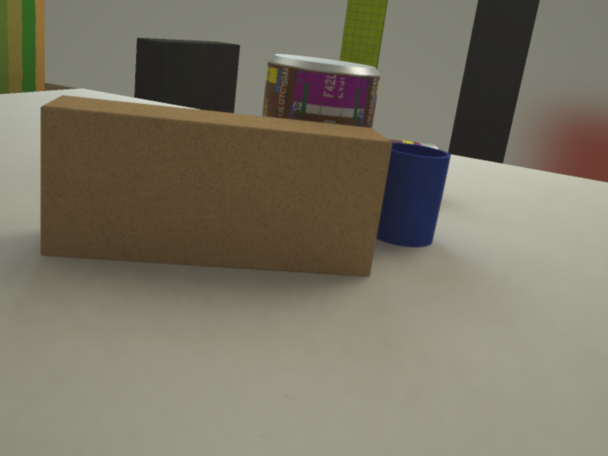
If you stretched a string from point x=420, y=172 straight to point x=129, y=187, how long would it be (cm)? About 18.2 centimetres
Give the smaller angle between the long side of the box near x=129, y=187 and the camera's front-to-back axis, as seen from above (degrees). About 80 degrees
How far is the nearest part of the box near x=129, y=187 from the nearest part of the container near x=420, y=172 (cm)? About 3.2 centimetres
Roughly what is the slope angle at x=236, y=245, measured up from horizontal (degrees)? About 90 degrees
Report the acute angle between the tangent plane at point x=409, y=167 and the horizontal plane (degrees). About 90 degrees
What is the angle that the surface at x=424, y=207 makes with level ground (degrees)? About 89 degrees
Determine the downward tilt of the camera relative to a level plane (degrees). About 18 degrees
